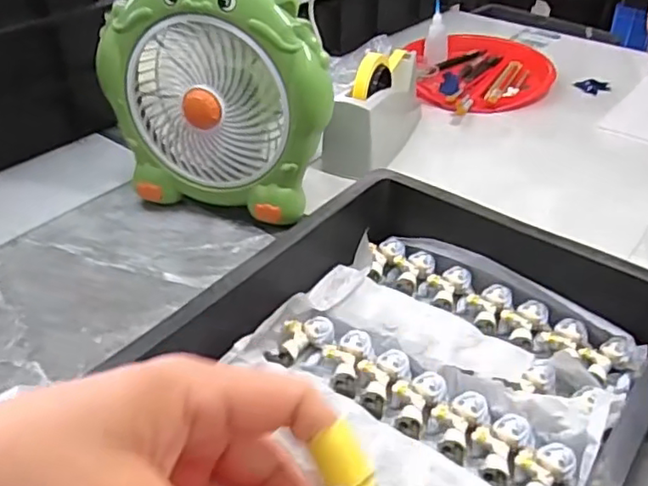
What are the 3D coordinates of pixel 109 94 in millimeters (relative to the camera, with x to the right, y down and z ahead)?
(-228, -158, 650)

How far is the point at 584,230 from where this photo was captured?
67.4 centimetres

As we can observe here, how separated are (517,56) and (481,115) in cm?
21.6

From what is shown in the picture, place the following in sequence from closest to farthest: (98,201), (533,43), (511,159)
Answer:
(98,201) < (511,159) < (533,43)

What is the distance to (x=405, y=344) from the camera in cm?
50.0

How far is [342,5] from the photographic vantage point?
39.08 inches

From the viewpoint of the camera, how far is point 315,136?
0.619 metres

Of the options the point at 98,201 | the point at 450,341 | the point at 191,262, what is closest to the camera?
the point at 450,341

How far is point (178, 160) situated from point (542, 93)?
1.815 ft

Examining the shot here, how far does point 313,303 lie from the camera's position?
1.742ft

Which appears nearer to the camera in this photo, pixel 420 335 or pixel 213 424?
pixel 213 424

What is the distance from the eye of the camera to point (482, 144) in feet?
2.667

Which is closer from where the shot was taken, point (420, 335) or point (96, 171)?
point (420, 335)

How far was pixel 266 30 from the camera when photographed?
1.857ft

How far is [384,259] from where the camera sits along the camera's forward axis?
0.593 meters

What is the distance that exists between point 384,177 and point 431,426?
23.7 centimetres

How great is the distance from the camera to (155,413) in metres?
0.162

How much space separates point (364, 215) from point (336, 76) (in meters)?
0.414

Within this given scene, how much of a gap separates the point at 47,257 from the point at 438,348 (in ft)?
1.394

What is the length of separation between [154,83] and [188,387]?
587mm

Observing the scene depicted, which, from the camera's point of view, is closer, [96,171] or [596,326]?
[596,326]

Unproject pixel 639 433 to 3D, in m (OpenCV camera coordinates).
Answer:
(0.192, 0.116, 0.364)

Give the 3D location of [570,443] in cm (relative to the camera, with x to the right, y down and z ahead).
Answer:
(17.4, 14.2, 42.3)
